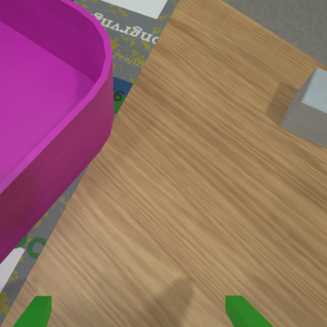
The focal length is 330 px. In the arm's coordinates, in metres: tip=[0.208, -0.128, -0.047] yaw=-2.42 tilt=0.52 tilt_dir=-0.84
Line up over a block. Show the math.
Block: pixel (316, 109)
Where the gripper would land: (135, 304)
Error right in the picture ≈ 0.113 m
Error up in the picture ≈ 0.111 m
Picture right, in the arm's axes = (cos(yaw), sin(yaw)) = (cos(-2.42), sin(-2.42)) = (-0.751, -0.661)
Picture up, in the arm's axes = (-sin(yaw), cos(yaw)) = (0.661, -0.751)
Move = error right * picture right + error up * picture up = 0.113 * (-0.751, -0.661) + 0.111 * (0.661, -0.751) = (-0.011, -0.158) m
Target = tip + move = (0.208, -0.128) + (-0.011, -0.158) = (0.197, -0.286) m
Length of the move = sqrt((-0.011)^2 + (-0.158)^2) = 0.158 m
Already lined up (within 0.02 m)? 0.158 >= 0.02, so no
